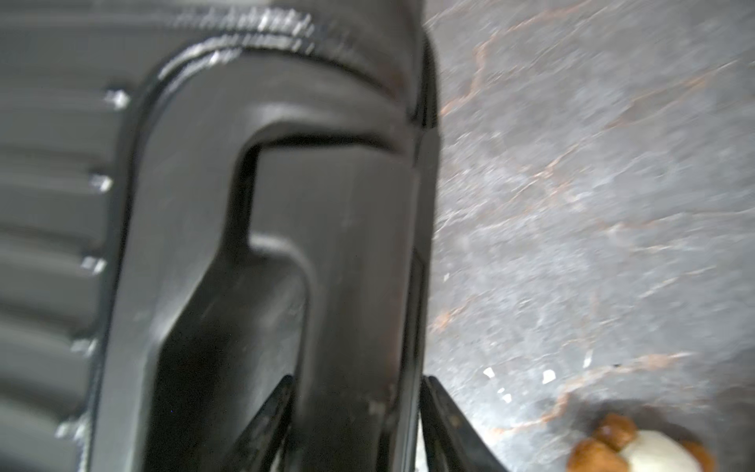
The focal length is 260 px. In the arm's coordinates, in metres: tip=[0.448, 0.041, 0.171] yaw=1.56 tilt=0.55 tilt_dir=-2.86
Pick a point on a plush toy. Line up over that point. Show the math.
Plush toy: pixel (622, 448)
Where the gripper would land: (396, 304)
Offset right in the picture ≈ 0.171 m
Offset up in the picture ≈ -0.088 m
Picture right, in the arm's axes = (cos(yaw), sin(yaw)) = (cos(1.56), sin(1.56)) = (0.011, 1.000)
Picture up, in the arm's axes = (-sin(yaw), cos(yaw)) = (-1.000, 0.011)
Move = offset right * picture right + offset up * picture up = 0.171 * (0.011, 1.000) + (-0.088) * (-1.000, 0.011) = (0.090, 0.170) m
New position = tip + move = (0.448, 0.041) + (0.090, 0.170) = (0.538, 0.211) m
Length of the move = sqrt(0.090^2 + 0.170^2) = 0.192 m
Already lined up (within 0.02 m)? 0.192 >= 0.02, so no
